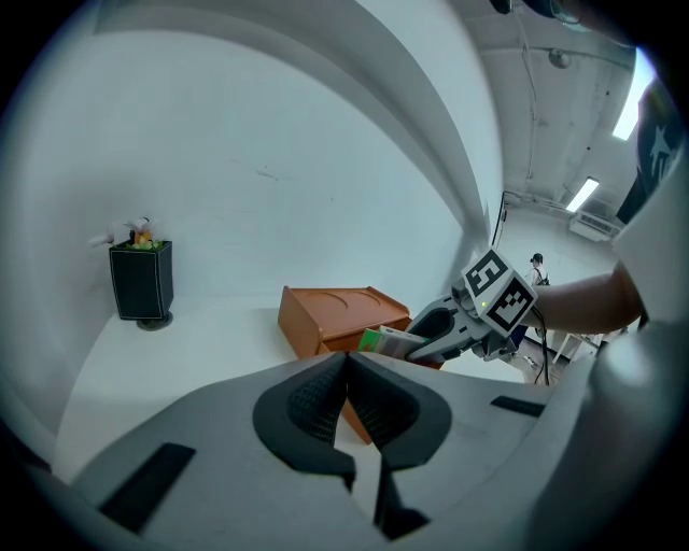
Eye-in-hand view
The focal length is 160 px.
Comparing pixel <392, 326> and pixel <334, 379>, the smaller distance from the camera belongs to pixel <334, 379>.
The estimated depth of pixel <206, 200> from the camera is 26 centimeters.
From where the picture was taken, pixel <326, 271> is about 52 centimeters away.
Looking at pixel <212, 201> and pixel <362, 169>, the camera sits closer to pixel <212, 201>.
The range from the camera to pixel <469, 257> is 205 centimeters.
